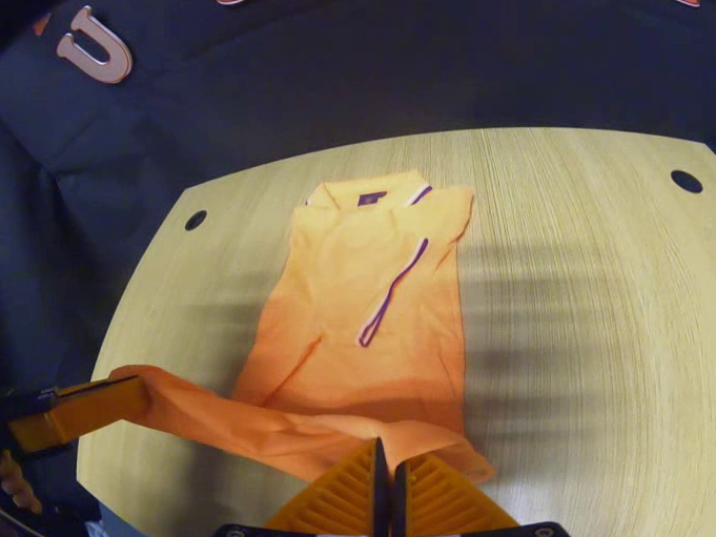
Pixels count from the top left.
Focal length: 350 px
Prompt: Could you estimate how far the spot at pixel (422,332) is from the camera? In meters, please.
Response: 0.298 m

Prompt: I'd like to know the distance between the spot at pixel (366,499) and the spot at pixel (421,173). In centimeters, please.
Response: 46.6 cm

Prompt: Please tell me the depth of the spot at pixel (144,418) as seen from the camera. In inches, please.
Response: 6.7 in

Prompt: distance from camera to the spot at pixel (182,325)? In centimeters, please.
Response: 44.0 cm

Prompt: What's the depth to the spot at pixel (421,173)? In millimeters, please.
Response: 471 mm

